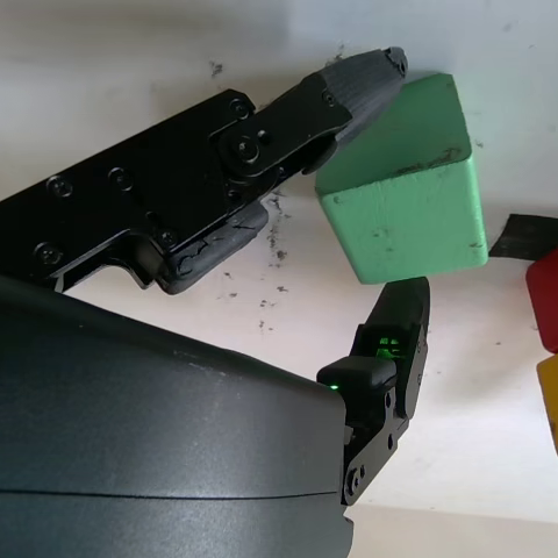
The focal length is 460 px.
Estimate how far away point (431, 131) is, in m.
0.135
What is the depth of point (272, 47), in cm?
15.0
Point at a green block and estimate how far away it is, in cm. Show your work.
Pixel: (396, 192)
Edge pixels: (320, 196), (474, 167)
Span in the image = √((474 − 320)² + (196 − 167)²) = 157 px
True span ≈ 4.5 cm
Distance from the camera = focal length × true span / span in the image = 460 × 4.5 / 157 = 13.2 cm
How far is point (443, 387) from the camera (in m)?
0.341
